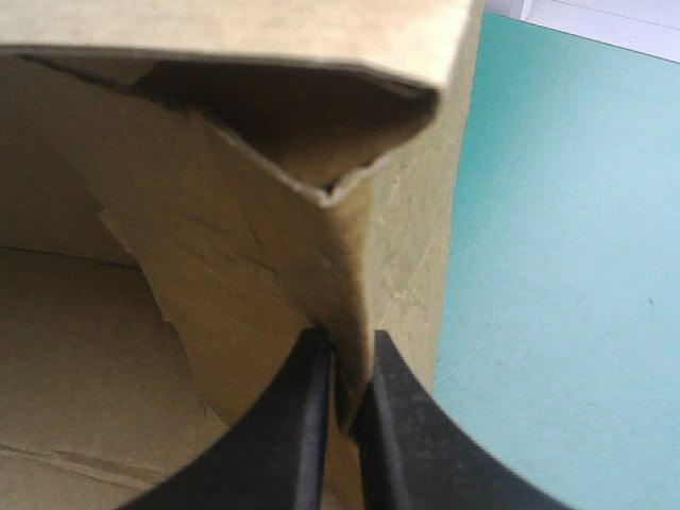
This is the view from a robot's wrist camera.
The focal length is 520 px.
Operator: Depth check: is the point at 102,437 in front of the point at 455,238 from the camera's point of view?
Robot: yes
Operator: Range to the point at 282,434 in metres?
Robot: The camera is separated from the point at 282,434 by 0.077 m.
Operator: Can you measure the point at 210,492 to the point at 245,426 in metres?
Robot: The distance from the point at 210,492 to the point at 245,426 is 0.018 m.
